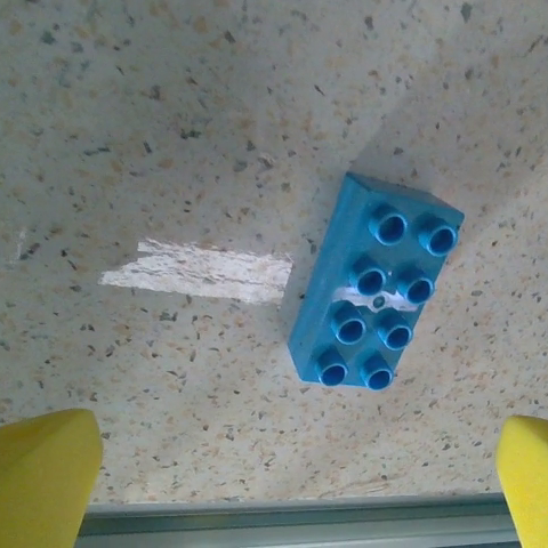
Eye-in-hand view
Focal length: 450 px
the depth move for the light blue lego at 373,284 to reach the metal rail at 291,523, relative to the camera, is farther
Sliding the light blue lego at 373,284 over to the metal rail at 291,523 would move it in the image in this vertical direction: down.
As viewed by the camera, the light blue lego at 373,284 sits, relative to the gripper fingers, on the right.
